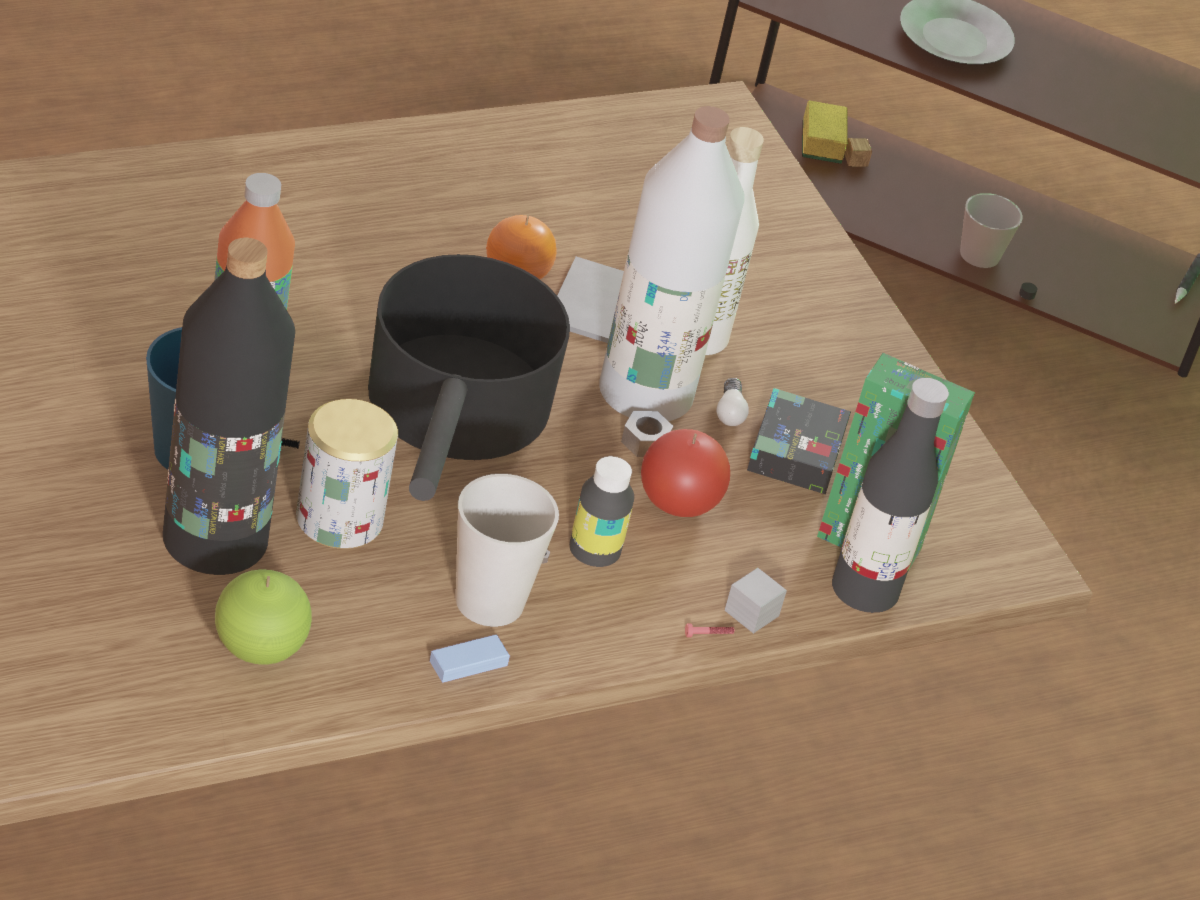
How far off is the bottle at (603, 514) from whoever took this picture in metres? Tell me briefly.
Around 2.46 m.
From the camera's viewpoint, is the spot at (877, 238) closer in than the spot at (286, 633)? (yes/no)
no
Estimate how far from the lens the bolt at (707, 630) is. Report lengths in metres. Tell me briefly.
Around 2.46 m.
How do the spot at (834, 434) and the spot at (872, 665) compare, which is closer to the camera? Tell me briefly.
The spot at (834, 434) is closer.
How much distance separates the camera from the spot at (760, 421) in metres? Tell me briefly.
Roughly 2.68 m.
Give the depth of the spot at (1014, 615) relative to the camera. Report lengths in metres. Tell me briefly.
Approximately 2.56 m.
